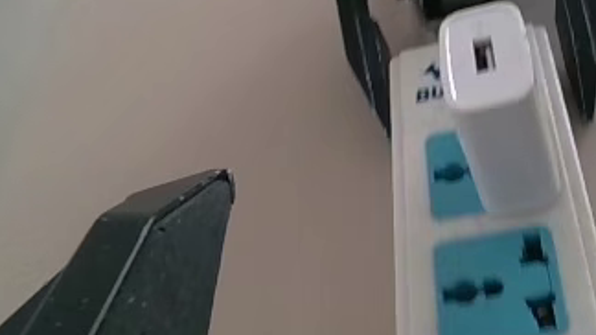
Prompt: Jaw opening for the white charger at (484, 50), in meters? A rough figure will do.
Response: 0.02 m.

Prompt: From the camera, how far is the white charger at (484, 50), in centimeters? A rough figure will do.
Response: 19 cm.

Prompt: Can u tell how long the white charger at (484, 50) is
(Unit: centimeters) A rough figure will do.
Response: 6 cm.

